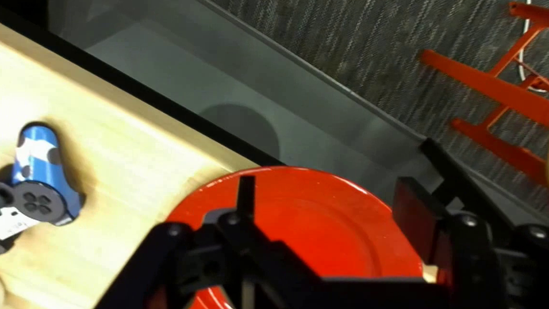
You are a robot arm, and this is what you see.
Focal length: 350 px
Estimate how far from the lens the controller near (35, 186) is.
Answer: That's 297 mm.
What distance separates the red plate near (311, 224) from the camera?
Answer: Around 333 mm.
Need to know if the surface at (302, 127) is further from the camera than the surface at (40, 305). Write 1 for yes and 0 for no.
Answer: 1
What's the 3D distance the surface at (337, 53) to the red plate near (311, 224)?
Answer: It comes to 973 mm.
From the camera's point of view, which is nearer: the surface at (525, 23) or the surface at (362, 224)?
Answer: The surface at (362, 224) sits closer.
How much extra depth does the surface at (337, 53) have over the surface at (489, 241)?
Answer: Estimated 1086 mm.
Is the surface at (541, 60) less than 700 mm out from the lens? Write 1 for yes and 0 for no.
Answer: 0
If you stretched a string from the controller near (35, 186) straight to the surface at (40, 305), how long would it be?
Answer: Straight line: 202 mm.
